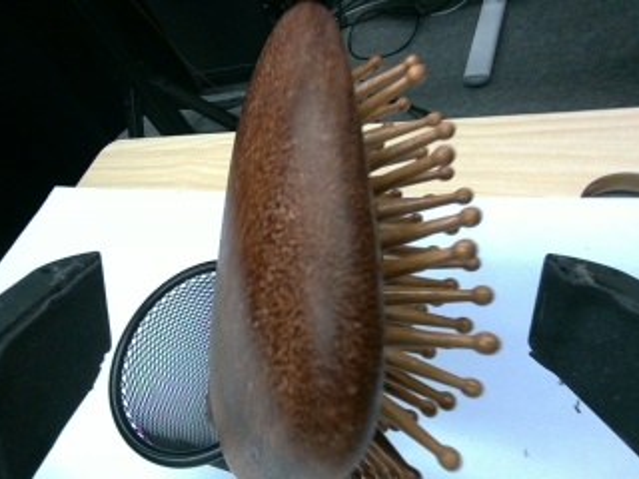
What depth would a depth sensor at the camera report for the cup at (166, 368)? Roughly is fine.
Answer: I'd say 202 mm.
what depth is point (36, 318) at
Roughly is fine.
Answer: About 60 mm.
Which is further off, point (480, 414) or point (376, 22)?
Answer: Point (376, 22).
